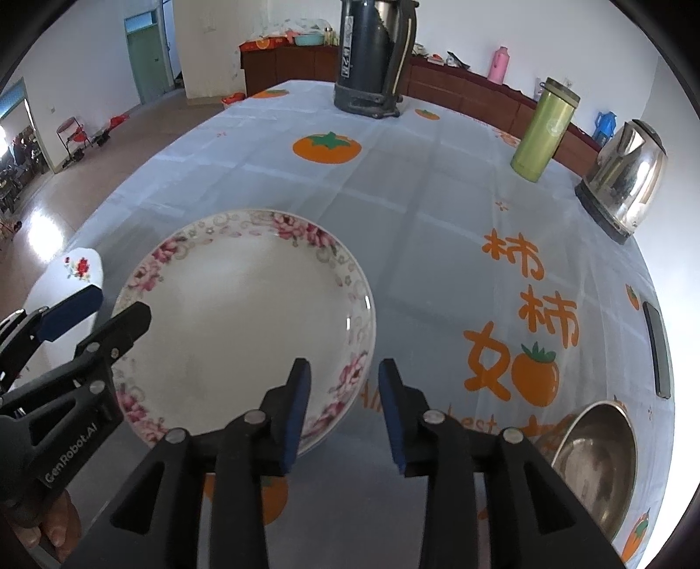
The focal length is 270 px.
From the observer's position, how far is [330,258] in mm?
174

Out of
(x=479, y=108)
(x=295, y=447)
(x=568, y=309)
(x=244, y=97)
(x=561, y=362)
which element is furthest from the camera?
(x=244, y=97)

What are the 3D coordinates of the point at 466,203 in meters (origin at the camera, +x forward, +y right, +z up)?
(0.264, 0.139, 0.108)

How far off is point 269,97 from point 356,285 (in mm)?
530

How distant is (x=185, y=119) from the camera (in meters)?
2.287

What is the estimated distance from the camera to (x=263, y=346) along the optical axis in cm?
16.3

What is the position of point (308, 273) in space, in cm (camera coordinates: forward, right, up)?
(18.1, -2.3, 1.8)

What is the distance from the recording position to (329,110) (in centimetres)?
38.8

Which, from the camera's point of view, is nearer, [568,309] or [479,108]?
[568,309]

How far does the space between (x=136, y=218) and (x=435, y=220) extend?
32.9 cm

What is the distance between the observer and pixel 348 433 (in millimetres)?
145

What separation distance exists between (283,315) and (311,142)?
0.263m

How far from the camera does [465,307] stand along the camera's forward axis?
7.65 inches

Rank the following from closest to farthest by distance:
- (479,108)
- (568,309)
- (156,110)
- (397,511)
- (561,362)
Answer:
(397,511), (561,362), (568,309), (479,108), (156,110)

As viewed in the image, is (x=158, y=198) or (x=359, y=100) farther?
(x=359, y=100)

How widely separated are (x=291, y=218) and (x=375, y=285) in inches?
3.11

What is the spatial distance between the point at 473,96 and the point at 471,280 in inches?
78.07

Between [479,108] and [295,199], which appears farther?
[479,108]

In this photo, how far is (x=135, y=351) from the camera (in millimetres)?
138

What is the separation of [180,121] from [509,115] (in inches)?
135.07

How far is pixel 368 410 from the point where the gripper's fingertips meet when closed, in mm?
42

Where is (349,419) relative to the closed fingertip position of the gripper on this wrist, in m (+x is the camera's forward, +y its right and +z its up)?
(0.020, 0.003, -0.035)

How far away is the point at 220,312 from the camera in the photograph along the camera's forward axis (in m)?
0.172

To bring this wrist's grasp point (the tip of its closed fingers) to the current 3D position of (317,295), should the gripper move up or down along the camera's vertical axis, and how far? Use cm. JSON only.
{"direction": "up", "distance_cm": 3.9}

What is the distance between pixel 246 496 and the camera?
1.72 inches

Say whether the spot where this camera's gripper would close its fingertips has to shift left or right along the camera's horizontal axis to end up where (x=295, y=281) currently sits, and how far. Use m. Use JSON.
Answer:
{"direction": "left", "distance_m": 0.033}

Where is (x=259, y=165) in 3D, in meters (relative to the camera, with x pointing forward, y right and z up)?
(0.280, -0.098, 0.160)
